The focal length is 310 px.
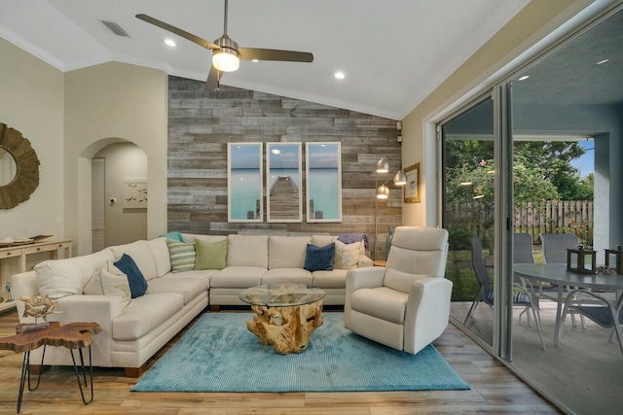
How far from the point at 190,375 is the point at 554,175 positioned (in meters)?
3.02

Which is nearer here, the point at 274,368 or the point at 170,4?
the point at 274,368

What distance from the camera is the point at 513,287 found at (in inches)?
101

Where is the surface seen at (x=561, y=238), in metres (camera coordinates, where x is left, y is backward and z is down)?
(-1.69, -2.11, 0.21)

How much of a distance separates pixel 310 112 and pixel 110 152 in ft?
12.9

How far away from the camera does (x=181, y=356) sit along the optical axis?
267 cm

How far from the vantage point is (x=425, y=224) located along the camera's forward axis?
4.02 metres

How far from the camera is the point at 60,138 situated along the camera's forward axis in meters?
4.82

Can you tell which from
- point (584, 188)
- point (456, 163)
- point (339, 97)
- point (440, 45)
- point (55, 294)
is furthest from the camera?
point (339, 97)

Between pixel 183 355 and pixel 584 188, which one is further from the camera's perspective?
pixel 183 355

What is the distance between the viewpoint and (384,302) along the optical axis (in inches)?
109

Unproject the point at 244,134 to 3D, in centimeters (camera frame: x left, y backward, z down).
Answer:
(107, -499, -117)

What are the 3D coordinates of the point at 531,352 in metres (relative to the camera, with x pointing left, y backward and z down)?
(-1.68, -2.37, 1.10)

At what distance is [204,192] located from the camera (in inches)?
196

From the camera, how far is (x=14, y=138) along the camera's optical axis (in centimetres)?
409

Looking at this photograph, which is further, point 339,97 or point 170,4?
point 339,97

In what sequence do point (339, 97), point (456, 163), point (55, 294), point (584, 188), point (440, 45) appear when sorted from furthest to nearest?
point (339, 97)
point (456, 163)
point (440, 45)
point (55, 294)
point (584, 188)

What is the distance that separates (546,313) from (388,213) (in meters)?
2.92

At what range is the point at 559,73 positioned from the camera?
2082 millimetres

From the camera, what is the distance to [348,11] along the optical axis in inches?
109

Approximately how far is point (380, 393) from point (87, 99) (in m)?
5.63

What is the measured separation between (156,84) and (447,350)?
527cm

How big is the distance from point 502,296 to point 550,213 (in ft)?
2.77
